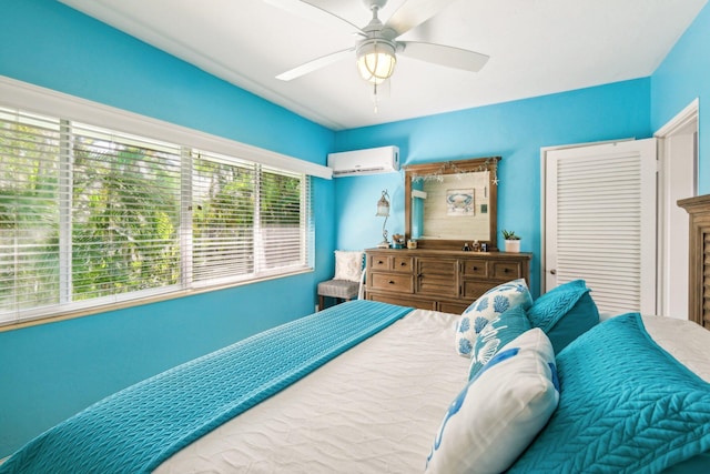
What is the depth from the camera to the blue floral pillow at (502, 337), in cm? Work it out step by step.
Edges: (467, 378), (530, 323)
True size across the line of sight: about 32.6 cm
Size in pixels = sqrt((530 - 467)^2 + (378 - 323)^2) = 84 px
Focal length: about 310 px
Depth = focal length * true size / size in pixels = 310 * 32.6 / 84 = 120.3 cm
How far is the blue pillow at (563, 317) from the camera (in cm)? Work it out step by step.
Edges: (530, 326), (585, 284)
True size across the line of sight: about 27.5 cm
Size in pixels = sqrt((585 - 530)^2 + (326 - 284)^2) = 69 px
Depth = focal length * true size / size in pixels = 310 * 27.5 / 69 = 123.6 cm
